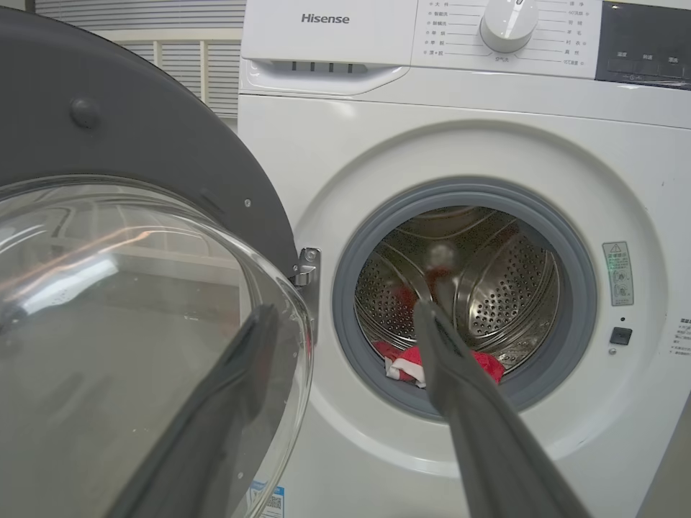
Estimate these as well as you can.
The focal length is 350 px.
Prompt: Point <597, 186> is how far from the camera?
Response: about 38.7 cm

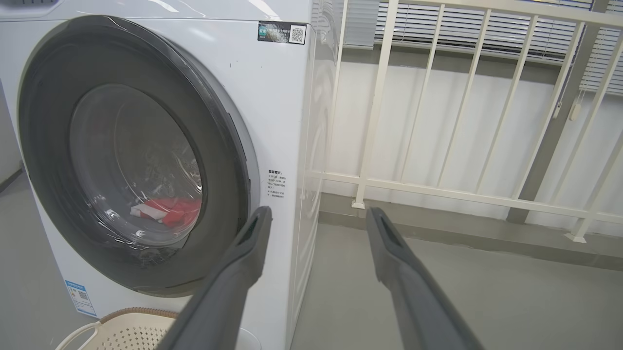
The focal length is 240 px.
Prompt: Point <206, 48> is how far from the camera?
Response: about 34.0 cm

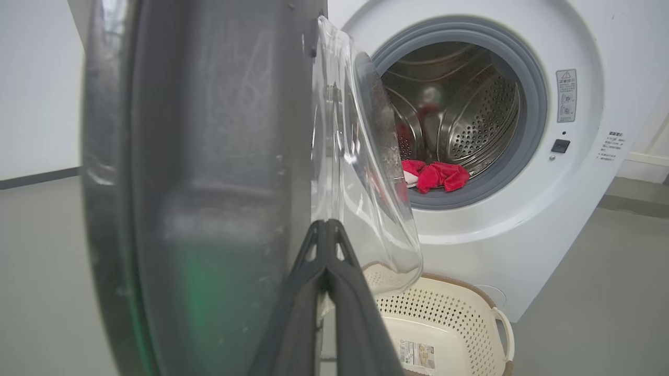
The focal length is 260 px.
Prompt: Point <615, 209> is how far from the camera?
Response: about 112.8 cm

